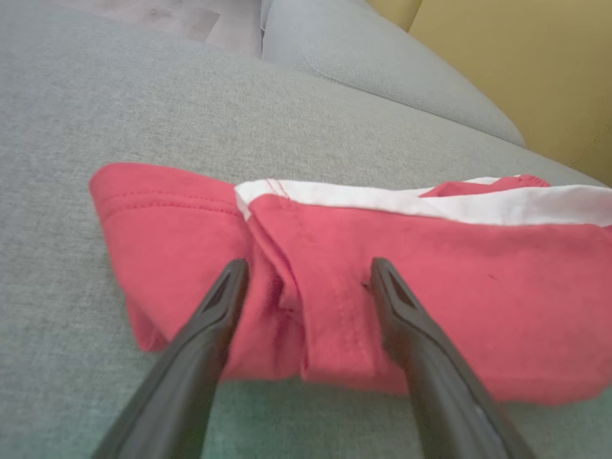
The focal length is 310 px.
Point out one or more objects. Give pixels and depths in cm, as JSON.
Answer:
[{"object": "yellow cushion", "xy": [568, 77], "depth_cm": 67.5}, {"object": "red hem", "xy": [308, 306], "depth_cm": 8.7}]

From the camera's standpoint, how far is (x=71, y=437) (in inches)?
3.24

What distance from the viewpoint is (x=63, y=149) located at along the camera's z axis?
0.15 metres

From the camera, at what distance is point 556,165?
42.9 centimetres

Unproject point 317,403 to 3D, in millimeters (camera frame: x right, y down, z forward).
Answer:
(4, 62, 109)

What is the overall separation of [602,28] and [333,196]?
0.88 m

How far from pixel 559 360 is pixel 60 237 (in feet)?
0.66

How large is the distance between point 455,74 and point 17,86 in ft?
3.03

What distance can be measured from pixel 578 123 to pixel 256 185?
0.82 meters

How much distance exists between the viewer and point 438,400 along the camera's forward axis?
6.1 cm

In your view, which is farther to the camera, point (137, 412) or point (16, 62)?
point (16, 62)

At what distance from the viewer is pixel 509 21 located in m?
0.87

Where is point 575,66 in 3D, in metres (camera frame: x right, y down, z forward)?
(0.589, -0.357, 0.665)

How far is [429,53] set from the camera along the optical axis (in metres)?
0.93

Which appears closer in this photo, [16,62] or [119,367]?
[119,367]

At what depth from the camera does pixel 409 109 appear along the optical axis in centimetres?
37.2

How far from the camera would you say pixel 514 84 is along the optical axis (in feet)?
2.67
